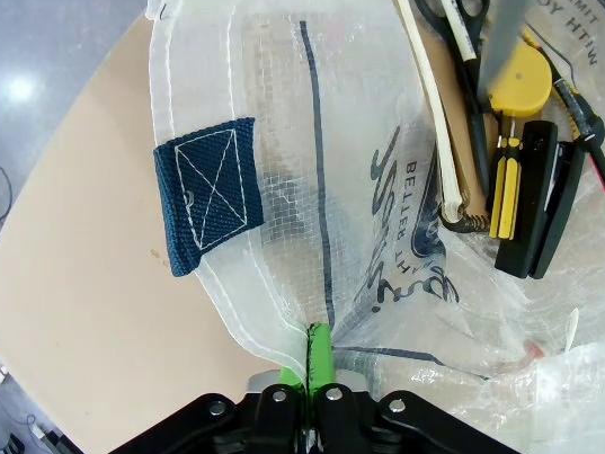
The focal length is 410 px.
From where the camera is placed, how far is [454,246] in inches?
11.47

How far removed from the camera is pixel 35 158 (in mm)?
1339

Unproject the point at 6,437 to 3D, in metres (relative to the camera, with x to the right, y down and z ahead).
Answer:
(-1.697, 1.200, 1.661)

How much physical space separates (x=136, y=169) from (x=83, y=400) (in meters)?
0.289

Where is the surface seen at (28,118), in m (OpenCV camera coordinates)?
(-1.080, -0.425, 1.318)

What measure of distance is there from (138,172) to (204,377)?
0.208m

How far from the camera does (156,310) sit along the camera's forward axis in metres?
0.375

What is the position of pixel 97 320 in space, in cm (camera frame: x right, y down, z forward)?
(-21.7, 9.9, 38.8)

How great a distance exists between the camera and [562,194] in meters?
0.250

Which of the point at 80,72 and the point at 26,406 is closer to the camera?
the point at 80,72

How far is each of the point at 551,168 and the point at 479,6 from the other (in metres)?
0.153

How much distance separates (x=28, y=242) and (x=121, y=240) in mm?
133

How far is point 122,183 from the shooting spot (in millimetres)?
359

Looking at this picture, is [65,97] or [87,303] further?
[65,97]

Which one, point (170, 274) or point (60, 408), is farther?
point (60, 408)

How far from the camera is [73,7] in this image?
1.218m

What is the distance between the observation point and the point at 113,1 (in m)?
1.192

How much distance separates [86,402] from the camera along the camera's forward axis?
1.350 ft

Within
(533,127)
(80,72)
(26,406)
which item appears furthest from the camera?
(26,406)

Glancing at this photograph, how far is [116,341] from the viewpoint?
389 millimetres

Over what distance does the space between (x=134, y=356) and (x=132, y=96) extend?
0.260 meters

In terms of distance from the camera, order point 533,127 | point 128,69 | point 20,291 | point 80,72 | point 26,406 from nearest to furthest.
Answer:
point 533,127 → point 128,69 → point 20,291 → point 80,72 → point 26,406

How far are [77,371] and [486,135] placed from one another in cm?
47.8
